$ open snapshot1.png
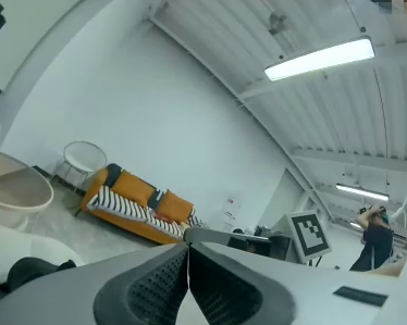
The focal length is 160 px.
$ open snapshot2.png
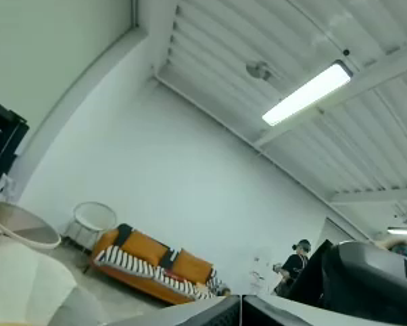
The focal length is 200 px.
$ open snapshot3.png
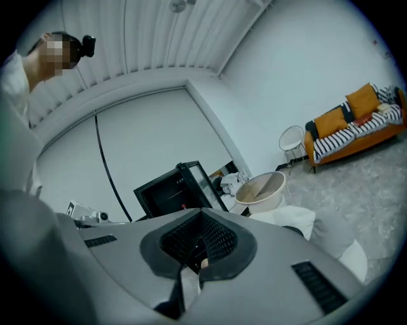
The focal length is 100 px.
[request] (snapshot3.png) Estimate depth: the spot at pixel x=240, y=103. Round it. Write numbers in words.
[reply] one hundred ninety-seven centimetres
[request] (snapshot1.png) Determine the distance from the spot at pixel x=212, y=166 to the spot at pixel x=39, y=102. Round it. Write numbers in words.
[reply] two hundred fifty centimetres
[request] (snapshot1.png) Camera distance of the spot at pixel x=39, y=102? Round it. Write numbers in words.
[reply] ninety-eight centimetres
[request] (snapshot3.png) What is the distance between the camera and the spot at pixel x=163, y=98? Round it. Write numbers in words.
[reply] one hundred fifty centimetres
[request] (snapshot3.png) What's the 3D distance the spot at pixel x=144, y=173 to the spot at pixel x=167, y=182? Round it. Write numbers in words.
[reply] sixty-one centimetres
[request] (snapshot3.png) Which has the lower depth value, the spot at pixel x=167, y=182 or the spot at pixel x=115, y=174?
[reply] the spot at pixel x=167, y=182
